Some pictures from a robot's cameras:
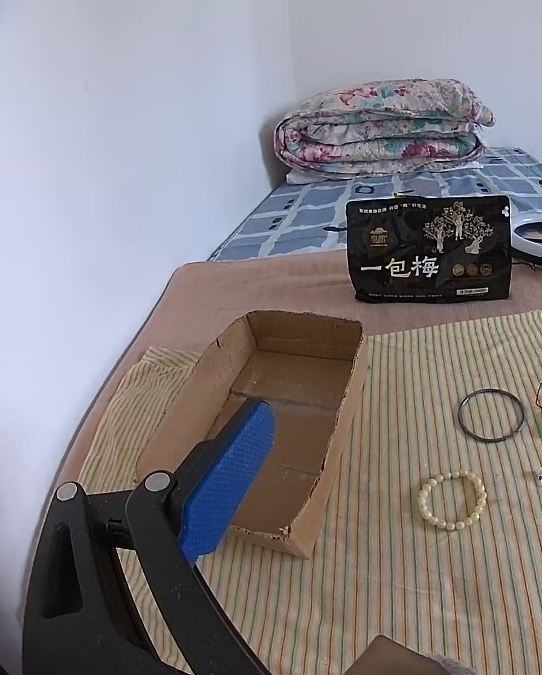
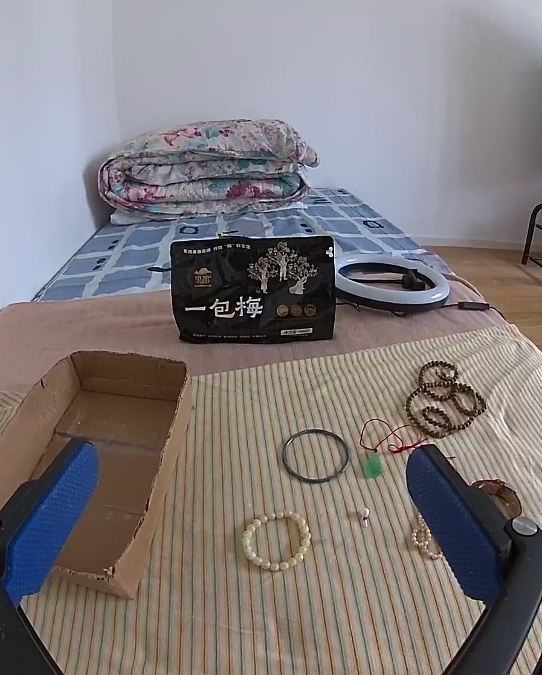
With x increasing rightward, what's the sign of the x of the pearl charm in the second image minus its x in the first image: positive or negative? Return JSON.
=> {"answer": "negative"}
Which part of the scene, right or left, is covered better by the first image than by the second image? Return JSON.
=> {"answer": "left"}
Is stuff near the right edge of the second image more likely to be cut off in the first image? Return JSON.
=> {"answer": "yes"}
